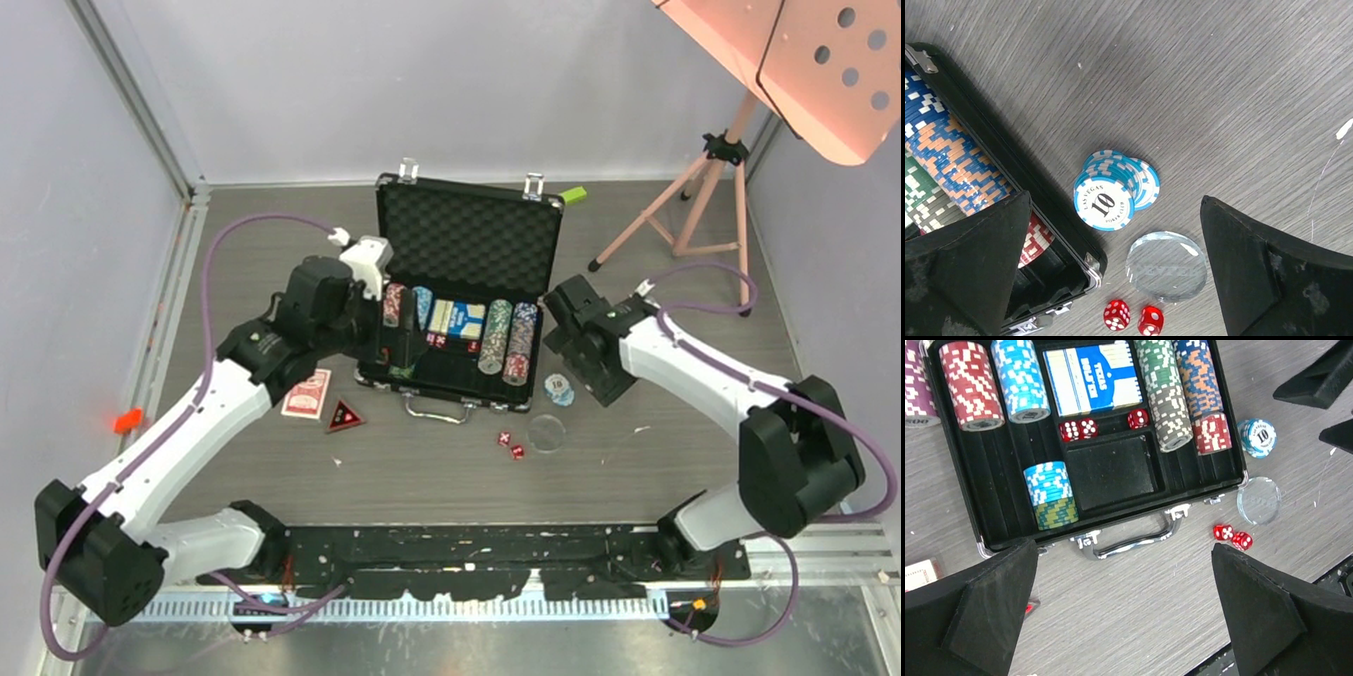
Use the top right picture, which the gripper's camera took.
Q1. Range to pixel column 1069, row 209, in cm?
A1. 23.4

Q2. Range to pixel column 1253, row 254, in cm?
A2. 9.3

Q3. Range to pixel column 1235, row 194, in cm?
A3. 20.8

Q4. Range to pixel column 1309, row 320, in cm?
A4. 6.7

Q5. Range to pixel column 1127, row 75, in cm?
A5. 18.9

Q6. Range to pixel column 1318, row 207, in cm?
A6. 20.2

